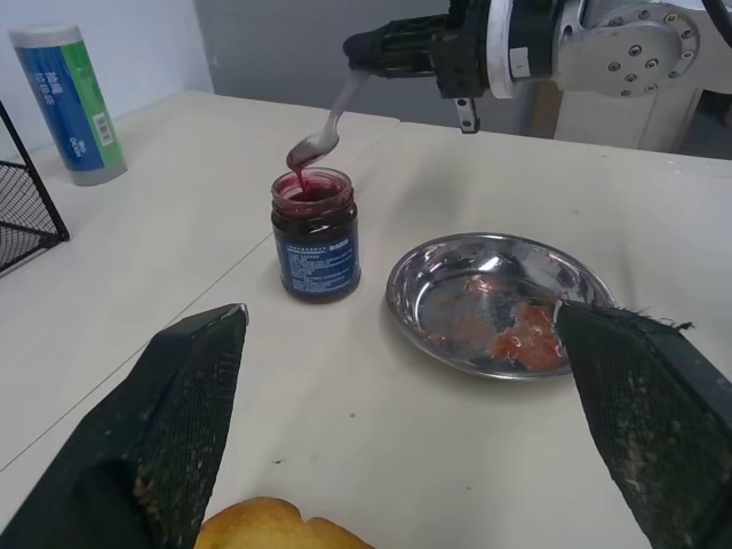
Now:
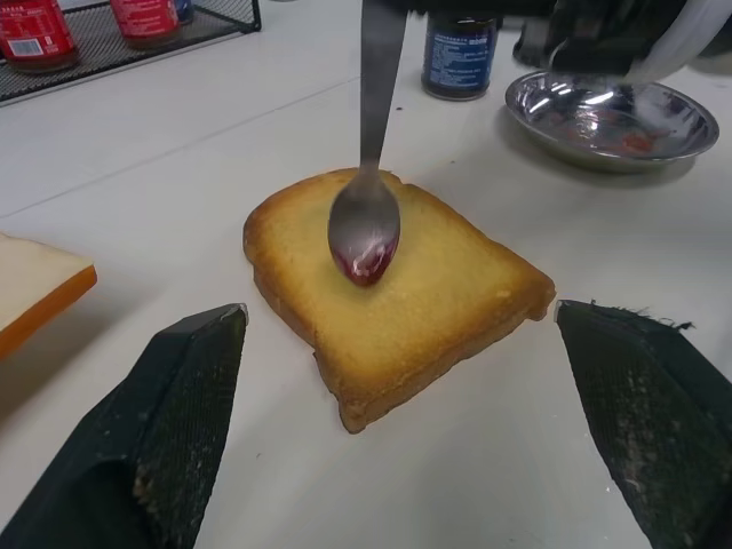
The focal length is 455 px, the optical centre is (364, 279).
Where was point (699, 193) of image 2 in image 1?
hidden
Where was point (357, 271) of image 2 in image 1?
out of view
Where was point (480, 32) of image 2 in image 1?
[339, 236]
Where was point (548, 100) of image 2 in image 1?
[430, 283]
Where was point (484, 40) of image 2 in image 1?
[345, 242]
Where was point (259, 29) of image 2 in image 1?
[66, 238]
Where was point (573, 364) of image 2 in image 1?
on the gripper
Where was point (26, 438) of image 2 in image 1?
out of view
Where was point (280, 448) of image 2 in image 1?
out of view
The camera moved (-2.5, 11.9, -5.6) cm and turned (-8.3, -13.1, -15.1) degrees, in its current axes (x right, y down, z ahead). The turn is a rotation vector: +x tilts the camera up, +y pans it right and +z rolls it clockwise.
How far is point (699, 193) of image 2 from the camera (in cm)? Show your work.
Match in image 1: hidden, so can't triangulate
Estimated depth ≈ 28.0 cm
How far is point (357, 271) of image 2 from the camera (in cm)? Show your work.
Match in image 1: out of view, so can't triangulate
Estimated depth ≈ 17.5 cm
